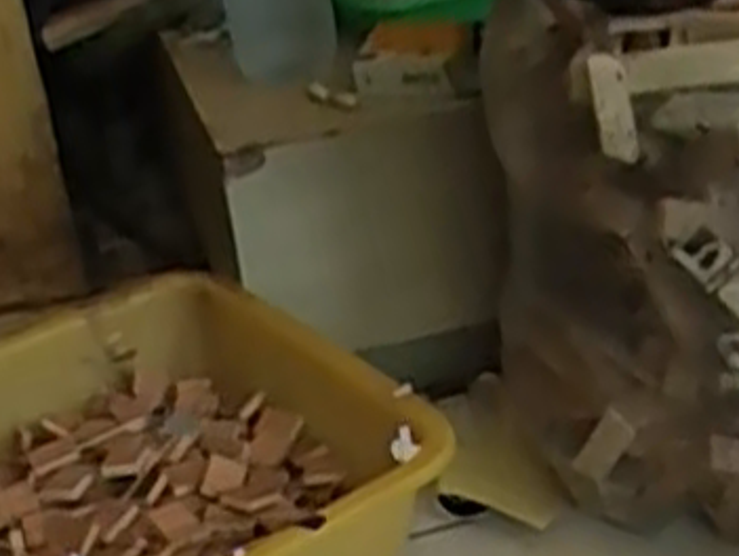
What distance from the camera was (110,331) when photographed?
2.626 ft

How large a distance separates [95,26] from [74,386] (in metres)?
0.319

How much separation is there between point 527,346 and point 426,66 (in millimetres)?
183

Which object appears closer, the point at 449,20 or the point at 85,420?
the point at 85,420

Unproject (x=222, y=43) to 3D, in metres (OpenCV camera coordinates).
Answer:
(-0.101, -0.162, 0.979)

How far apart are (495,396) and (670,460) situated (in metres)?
0.189

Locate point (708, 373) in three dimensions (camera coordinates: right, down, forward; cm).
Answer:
(17.6, 4.9, 70.7)

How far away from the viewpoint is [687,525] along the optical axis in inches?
29.66

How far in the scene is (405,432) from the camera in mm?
653

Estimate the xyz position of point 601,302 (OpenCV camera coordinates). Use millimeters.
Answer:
(122, 13, 726)

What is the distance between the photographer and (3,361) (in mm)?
777

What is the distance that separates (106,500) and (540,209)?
281 millimetres

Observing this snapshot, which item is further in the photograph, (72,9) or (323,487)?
(72,9)

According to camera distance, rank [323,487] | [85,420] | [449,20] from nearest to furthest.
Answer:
[323,487] < [85,420] < [449,20]

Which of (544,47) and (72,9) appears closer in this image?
(544,47)

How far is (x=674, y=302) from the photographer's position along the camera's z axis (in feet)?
2.234

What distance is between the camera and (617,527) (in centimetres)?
76.4

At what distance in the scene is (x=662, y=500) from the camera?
28.39 inches

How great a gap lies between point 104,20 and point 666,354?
1.635 feet

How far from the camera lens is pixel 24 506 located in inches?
27.74

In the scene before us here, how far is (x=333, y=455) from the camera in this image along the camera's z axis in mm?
739

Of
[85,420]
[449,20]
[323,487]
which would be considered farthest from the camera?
[449,20]

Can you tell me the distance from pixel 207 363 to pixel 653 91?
0.311m
